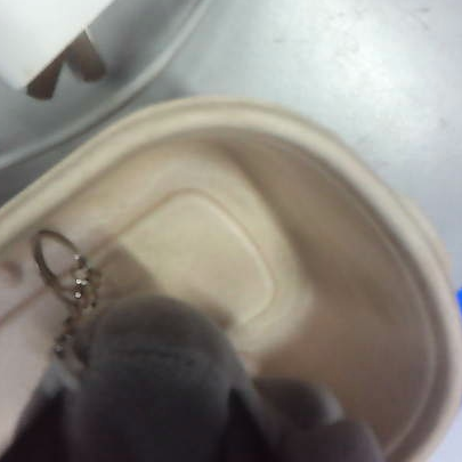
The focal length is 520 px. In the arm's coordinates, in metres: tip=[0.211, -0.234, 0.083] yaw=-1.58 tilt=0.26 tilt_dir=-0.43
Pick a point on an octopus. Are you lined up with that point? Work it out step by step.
Octopus: at (168, 382)
Spot straight below the gripper: (149, 397)
Error right in the picture ≈ 0.003 m
Error up in the picture ≈ 0.007 m
Picture right, in the arm's axes = (cos(yaw), sin(yaw)) = (cos(-1.58), sin(-1.58)) = (-0.009, -1.000)
Picture up, in the arm's axes = (-sin(yaw), cos(yaw)) = (1.000, -0.009)
Move = error right · picture right + error up · picture up = 0.003 · (-0.009, -1.000) + 0.007 · (1.000, -0.009) = (0.007, -0.003) m
Goal = tip + move = (0.211, -0.234) + (0.007, -0.003) = (0.218, -0.237) m
Distance to move = √(0.007² + (-0.003)²) = 0.008 m
Lined up (within 0.02 m)? 0.008 < 0.02, so yes
